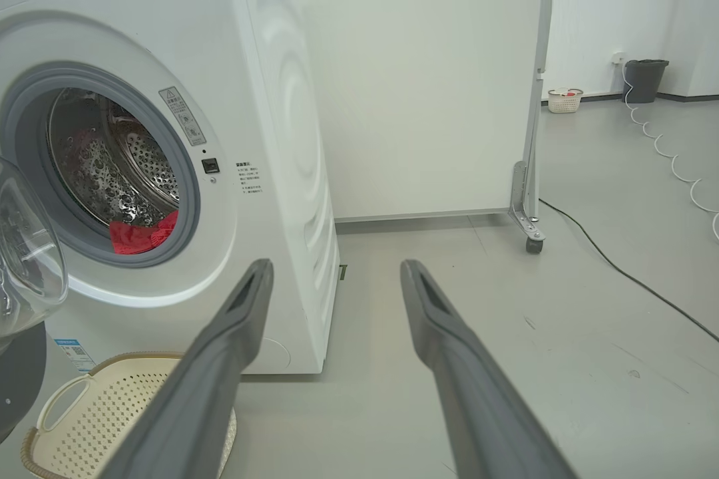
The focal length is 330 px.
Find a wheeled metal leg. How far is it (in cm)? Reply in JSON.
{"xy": [520, 171], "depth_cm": 92.7}
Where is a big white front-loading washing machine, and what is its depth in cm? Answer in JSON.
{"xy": [139, 98], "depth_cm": 41.7}
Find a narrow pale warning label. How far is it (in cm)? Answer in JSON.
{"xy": [172, 97], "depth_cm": 40.9}
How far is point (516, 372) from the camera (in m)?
0.579
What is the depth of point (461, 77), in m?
0.834
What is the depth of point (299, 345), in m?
0.586
